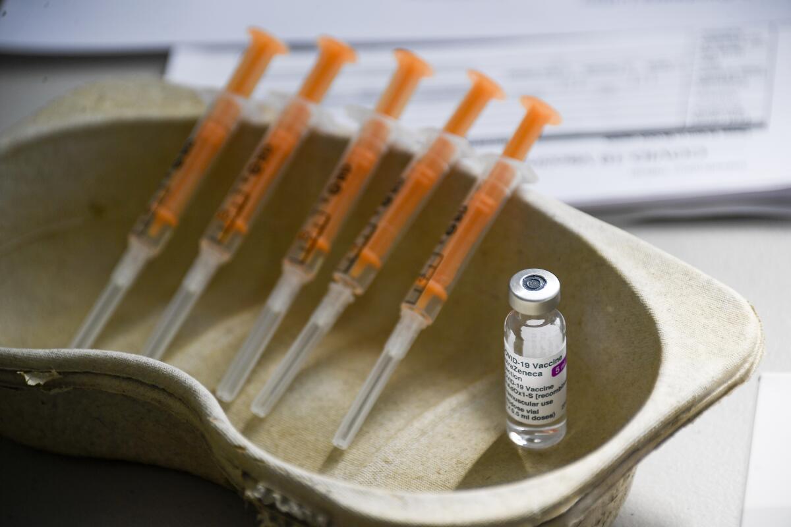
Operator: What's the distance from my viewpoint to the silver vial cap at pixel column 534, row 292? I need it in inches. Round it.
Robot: Looks like 13 in.
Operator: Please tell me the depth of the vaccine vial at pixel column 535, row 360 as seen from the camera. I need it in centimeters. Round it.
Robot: I'd estimate 33 cm.
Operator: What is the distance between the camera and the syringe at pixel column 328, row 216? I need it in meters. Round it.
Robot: 0.39 m.
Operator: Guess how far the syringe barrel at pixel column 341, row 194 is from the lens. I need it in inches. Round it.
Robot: Roughly 15 in from the viewpoint.
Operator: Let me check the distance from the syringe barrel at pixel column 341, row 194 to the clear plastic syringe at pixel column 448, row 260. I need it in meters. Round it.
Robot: The distance is about 0.04 m.
